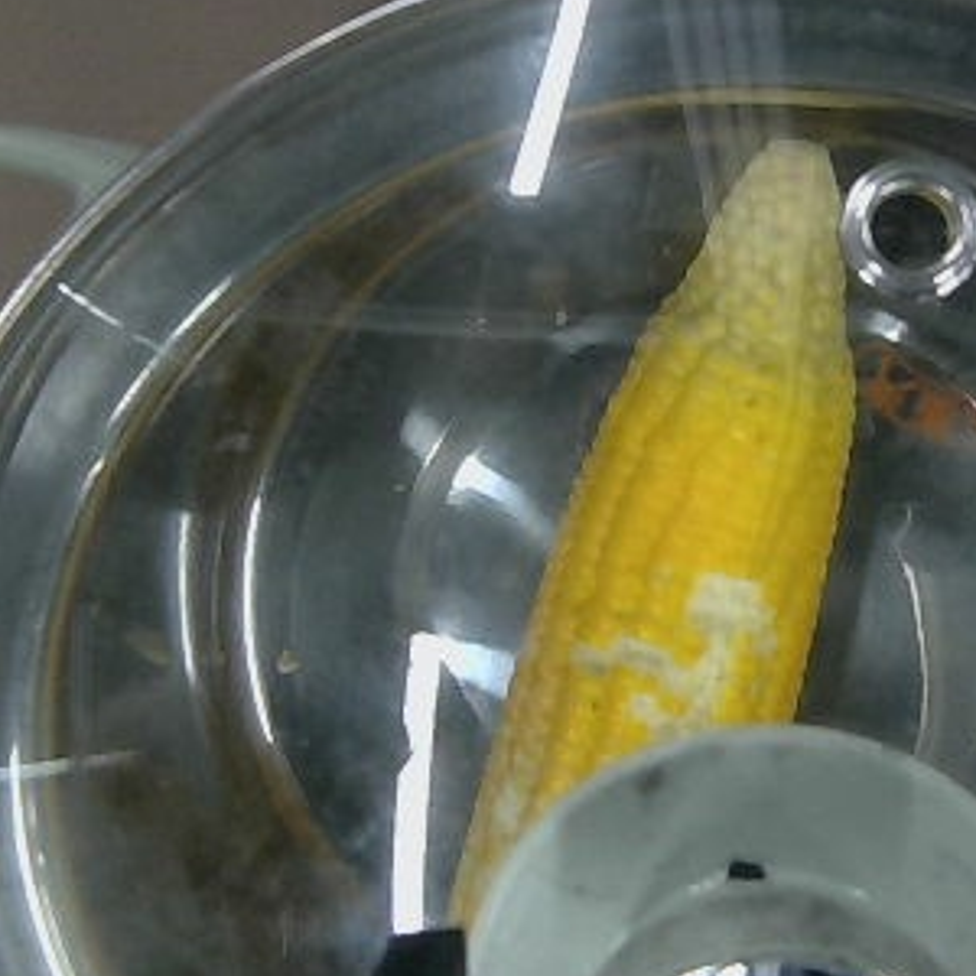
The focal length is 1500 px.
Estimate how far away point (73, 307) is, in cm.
19.5
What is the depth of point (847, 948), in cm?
14.9
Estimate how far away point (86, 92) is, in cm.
31.6
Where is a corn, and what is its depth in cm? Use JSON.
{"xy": [684, 580], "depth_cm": 24.3}
